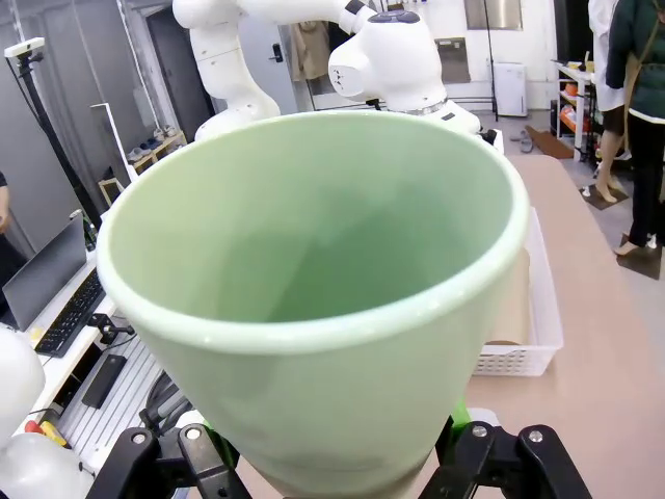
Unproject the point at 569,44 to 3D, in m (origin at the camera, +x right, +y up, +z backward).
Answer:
(2.429, 2.270, -2.948)

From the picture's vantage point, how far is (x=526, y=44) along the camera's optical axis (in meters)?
3.094

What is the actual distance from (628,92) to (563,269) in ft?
4.852

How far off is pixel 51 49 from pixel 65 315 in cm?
254.7

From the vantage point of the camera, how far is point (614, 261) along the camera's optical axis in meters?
0.528

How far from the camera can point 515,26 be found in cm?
300.5

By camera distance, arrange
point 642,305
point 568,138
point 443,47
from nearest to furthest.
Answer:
point 642,305, point 568,138, point 443,47

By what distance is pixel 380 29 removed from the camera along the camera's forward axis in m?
0.402

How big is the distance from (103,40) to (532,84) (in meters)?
4.212

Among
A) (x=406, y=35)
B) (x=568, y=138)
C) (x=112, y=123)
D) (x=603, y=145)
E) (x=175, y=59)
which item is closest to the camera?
(x=406, y=35)

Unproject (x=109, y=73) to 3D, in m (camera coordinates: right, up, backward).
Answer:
(-1.963, 1.613, -2.539)

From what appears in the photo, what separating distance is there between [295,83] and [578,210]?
356.0cm

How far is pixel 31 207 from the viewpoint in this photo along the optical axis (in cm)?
205.2

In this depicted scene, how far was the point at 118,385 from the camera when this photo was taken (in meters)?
0.718

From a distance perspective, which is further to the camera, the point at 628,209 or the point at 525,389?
the point at 628,209

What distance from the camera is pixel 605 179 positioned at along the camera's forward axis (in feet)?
6.700

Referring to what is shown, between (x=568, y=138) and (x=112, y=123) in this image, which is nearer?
(x=112, y=123)

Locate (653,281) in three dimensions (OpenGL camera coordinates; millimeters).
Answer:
(1658, -106, -1488)

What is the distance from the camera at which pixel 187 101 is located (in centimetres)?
420.4

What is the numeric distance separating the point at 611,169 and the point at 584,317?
8.920 ft

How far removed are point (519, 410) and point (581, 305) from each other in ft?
0.683

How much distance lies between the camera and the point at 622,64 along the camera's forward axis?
1238 mm

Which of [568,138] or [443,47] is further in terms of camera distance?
[443,47]
